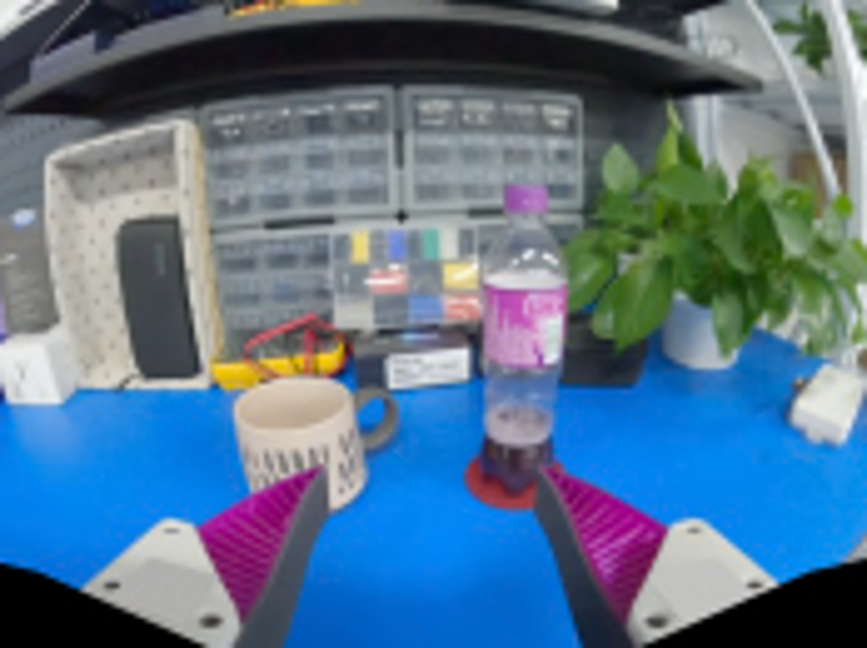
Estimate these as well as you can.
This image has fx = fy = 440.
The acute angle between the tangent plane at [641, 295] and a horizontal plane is 61 degrees.
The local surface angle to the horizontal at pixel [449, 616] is 0 degrees.
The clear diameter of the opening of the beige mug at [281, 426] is 88 millimeters.
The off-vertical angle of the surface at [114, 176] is 2 degrees.
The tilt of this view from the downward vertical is 71 degrees.
